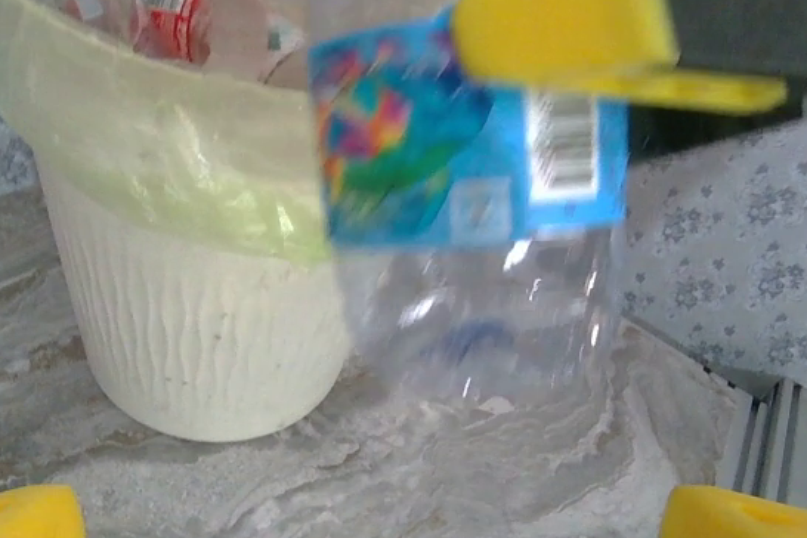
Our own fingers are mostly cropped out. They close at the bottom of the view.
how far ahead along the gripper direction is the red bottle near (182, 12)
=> 0.260 meters
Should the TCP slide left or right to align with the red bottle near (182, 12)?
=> left
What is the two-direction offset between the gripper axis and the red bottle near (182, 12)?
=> 0.096 meters to the left and 0.078 meters up
